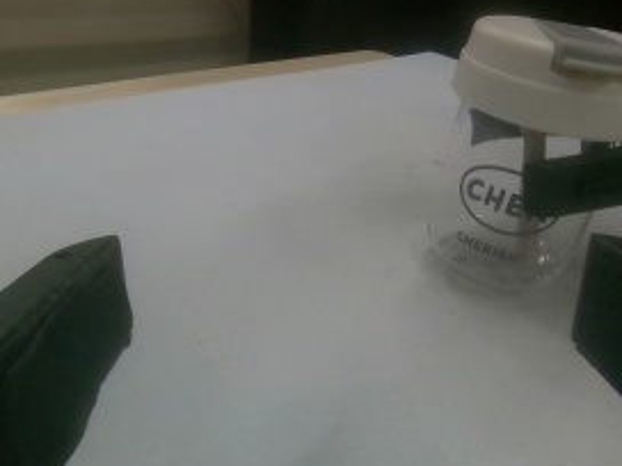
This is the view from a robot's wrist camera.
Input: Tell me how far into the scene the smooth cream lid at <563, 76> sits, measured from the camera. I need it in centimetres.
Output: 18.2 centimeters.
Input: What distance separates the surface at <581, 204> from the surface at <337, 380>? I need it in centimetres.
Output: 11.6 centimeters.
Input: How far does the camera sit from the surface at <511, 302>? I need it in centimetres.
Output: 24.8 centimeters.
